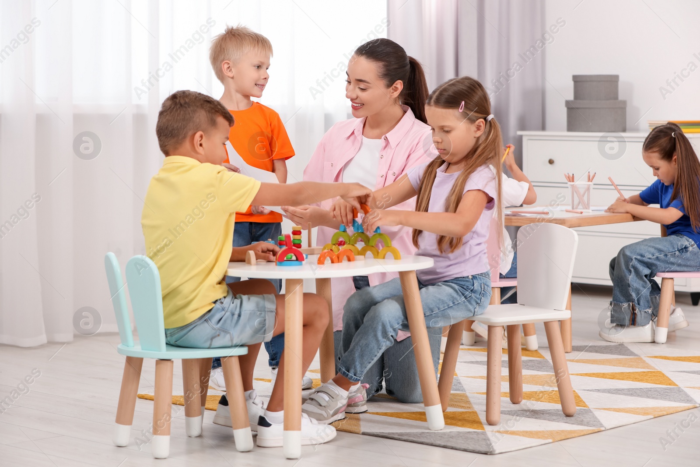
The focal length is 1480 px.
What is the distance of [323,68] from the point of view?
26.3 ft

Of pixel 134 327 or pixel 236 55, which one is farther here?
pixel 134 327

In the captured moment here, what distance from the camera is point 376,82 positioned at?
4790mm

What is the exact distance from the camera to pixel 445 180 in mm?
4412

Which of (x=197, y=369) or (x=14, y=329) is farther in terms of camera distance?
(x=14, y=329)

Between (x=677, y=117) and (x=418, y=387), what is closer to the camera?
(x=418, y=387)

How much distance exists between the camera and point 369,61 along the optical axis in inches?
188

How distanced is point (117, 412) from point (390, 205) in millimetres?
1128

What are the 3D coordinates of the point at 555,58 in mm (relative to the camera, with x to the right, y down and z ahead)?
(1405, -1195, 10138)

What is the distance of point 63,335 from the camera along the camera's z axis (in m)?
6.66

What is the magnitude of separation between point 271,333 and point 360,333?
35 centimetres

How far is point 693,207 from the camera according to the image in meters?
6.57

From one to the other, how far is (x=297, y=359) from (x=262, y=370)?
205cm

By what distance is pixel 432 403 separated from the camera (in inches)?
165

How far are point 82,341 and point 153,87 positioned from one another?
1.25 metres

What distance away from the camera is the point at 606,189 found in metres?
8.73

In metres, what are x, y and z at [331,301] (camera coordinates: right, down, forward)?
(-0.06, 0.22, 4.81)

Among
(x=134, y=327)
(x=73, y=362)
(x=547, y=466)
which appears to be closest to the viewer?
(x=547, y=466)

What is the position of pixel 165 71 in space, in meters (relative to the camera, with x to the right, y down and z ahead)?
(-0.88, -0.77, 7.08)

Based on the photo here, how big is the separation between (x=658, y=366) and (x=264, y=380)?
153 centimetres

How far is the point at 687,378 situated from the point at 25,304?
2.87 metres

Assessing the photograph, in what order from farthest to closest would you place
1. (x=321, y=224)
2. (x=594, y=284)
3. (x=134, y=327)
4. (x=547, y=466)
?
(x=594, y=284) > (x=134, y=327) > (x=321, y=224) > (x=547, y=466)

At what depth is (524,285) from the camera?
4717 millimetres
